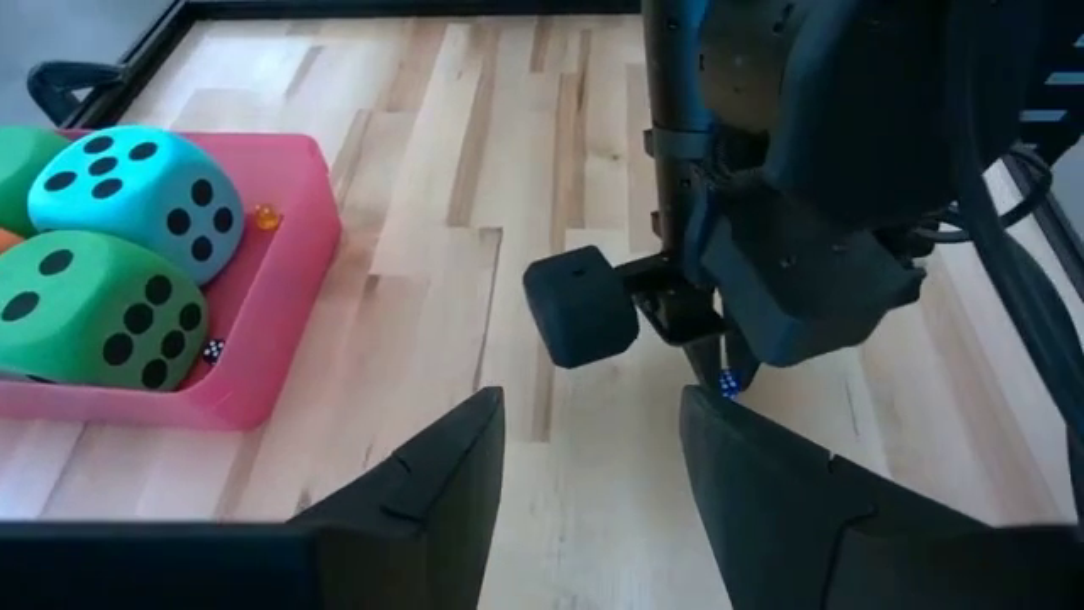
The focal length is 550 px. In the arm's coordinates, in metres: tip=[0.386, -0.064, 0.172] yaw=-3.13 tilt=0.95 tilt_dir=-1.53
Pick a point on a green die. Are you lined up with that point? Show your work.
Green die: at (94, 309)
Going straight down, the gripper lands at: (586, 568)
Offset right in the image ~ -0.240 m
Offset up in the image ~ 0.105 m
Image right, in the arm's axes = (cos(yaw), sin(yaw)) = (cos(-3.13), sin(-3.13)) = (-1.000, -0.012)
Image up, in the arm's axes = (-sin(yaw), cos(yaw)) = (0.012, -1.000)
Move = offset right * image right + offset up * image up = -0.240 * (-1.000, -0.012) + 0.105 * (0.012, -1.000) = (0.241, -0.102) m
New position = tip + move = (0.386, -0.064) + (0.241, -0.102) = (0.627, -0.166) m
Distance to move = sqrt(0.241**2 + (-0.102)**2) = 0.262 m
Lined up (within 0.02 m)? 0.262 >= 0.02, so no
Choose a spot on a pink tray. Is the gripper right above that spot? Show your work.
Pink tray: at (280, 305)
Going straight down, the gripper lands at: (586, 568)
Offset right in the image ~ -0.172 m
Offset up in the image ~ 0.134 m
Image right, in the arm's axes = (cos(yaw), sin(yaw)) = (cos(-3.13), sin(-3.13)) = (-1.000, -0.012)
Image up, in the arm's axes = (-sin(yaw), cos(yaw)) = (0.012, -1.000)
Move = offset right * image right + offset up * image up = -0.172 * (-1.000, -0.012) + 0.134 * (0.012, -1.000) = (0.174, -0.132) m
New position = tip + move = (0.386, -0.064) + (0.174, -0.132) = (0.560, -0.196) m
Distance to move = sqrt(0.174**2 + (-0.132)**2) = 0.218 m
Lined up (within 0.02 m)? 0.218 >= 0.02, so no
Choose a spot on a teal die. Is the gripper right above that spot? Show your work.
Teal die: at (141, 188)
Going straight down, the gripper lands at: (586, 568)
Offset right in the image ~ -0.248 m
Offset up in the image ~ 0.186 m
Image right, in the arm's axes = (cos(yaw), sin(yaw)) = (cos(-3.13), sin(-3.13)) = (-1.000, -0.012)
Image up, in the arm's axes = (-sin(yaw), cos(yaw)) = (0.012, -1.000)
Move = offset right * image right + offset up * image up = -0.248 * (-1.000, -0.012) + 0.186 * (0.012, -1.000) = (0.250, -0.183) m
New position = tip + move = (0.386, -0.064) + (0.250, -0.183) = (0.636, -0.247) m
Distance to move = sqrt(0.250**2 + (-0.183)**2) = 0.310 m
Lined up (within 0.02 m)? 0.310 >= 0.02, so no
